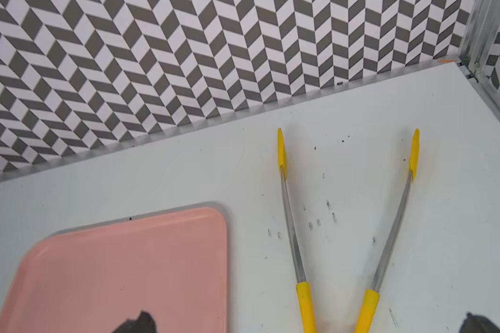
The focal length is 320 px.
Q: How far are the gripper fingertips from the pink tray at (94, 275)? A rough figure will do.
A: Approximately 16 in.
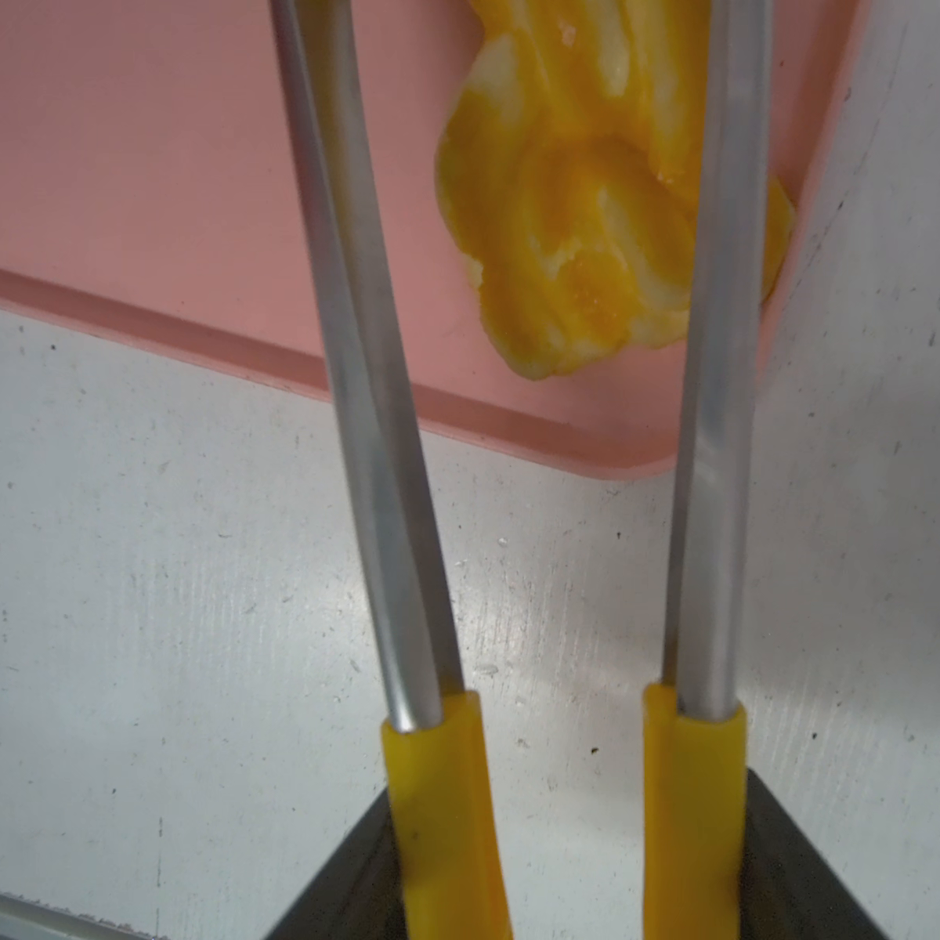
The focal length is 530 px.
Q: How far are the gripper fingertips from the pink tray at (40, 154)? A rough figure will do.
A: Approximately 8 in.
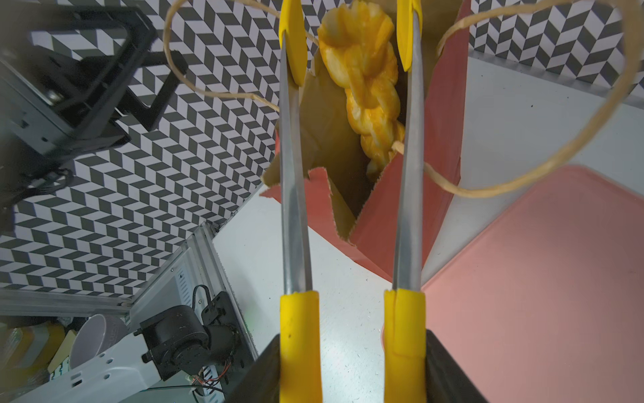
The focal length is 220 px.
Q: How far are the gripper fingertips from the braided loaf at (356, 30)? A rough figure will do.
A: Approximately 8 in.
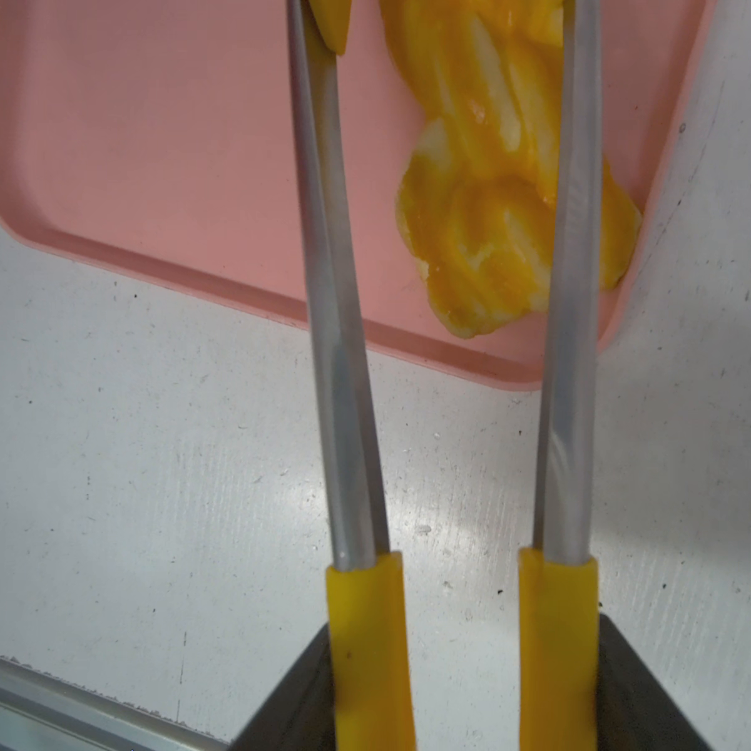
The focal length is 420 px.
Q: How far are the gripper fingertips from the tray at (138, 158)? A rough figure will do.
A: Approximately 8 in.
